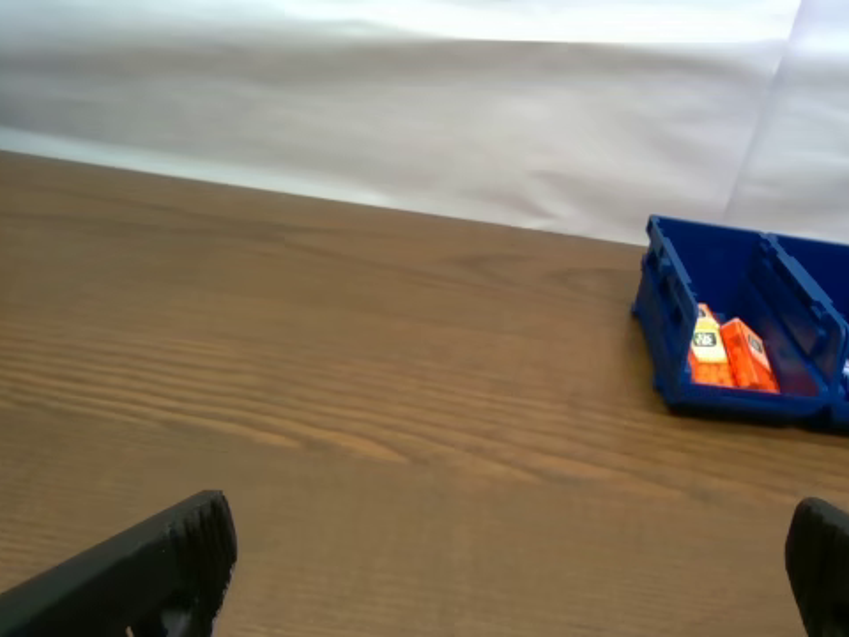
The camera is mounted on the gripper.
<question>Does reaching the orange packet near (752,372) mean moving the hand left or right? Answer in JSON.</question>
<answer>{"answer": "right"}</answer>
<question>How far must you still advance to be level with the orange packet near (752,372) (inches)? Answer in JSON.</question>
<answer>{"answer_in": 10.6}</answer>
